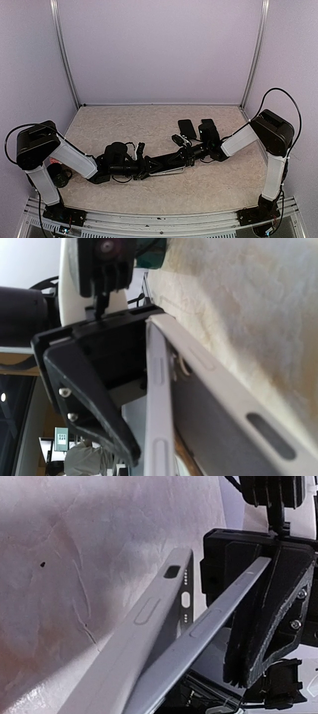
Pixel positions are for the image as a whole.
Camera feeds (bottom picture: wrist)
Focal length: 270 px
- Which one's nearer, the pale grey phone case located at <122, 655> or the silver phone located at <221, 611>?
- It looks like the pale grey phone case is nearer.
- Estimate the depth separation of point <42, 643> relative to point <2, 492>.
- Just about 20 mm.
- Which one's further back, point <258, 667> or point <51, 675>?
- Probably point <51, 675>.
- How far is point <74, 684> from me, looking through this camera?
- It's about 150 mm away.
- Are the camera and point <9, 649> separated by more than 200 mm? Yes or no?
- no
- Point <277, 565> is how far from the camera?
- I'd say 131 mm.
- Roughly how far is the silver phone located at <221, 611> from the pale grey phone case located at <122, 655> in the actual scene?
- Straight line: 37 mm.
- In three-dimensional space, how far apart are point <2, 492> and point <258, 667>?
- Around 147 mm.
